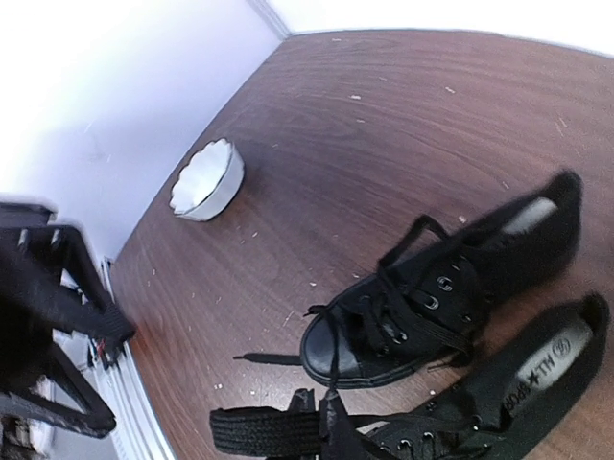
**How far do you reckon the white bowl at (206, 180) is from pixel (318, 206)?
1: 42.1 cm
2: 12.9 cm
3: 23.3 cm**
3: 23.3 cm

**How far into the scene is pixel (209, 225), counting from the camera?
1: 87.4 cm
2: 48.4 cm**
2: 48.4 cm

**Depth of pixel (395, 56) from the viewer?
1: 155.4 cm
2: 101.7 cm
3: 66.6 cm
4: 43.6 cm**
4: 43.6 cm

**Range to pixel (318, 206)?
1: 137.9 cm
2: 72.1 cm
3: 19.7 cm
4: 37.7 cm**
4: 37.7 cm

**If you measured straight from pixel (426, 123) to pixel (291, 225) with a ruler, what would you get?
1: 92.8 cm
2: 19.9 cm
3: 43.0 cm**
2: 19.9 cm

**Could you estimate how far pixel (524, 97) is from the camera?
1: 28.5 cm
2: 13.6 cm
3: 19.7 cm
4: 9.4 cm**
1: 28.5 cm

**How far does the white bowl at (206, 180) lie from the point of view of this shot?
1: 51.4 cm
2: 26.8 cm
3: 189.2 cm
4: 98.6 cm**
1: 51.4 cm

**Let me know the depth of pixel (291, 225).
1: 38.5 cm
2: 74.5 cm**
1: 38.5 cm

